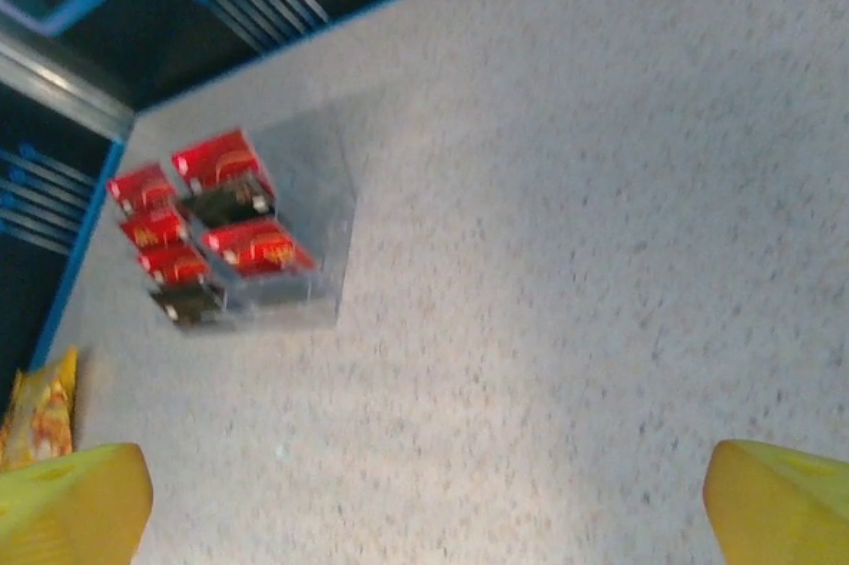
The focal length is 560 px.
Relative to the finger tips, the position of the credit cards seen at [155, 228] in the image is higher.
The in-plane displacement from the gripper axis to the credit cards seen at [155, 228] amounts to 22.3 centimetres to the left and 10.8 centimetres down.
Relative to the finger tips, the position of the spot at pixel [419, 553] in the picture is lower.
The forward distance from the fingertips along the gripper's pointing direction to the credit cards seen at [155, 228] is 36.3 centimetres.
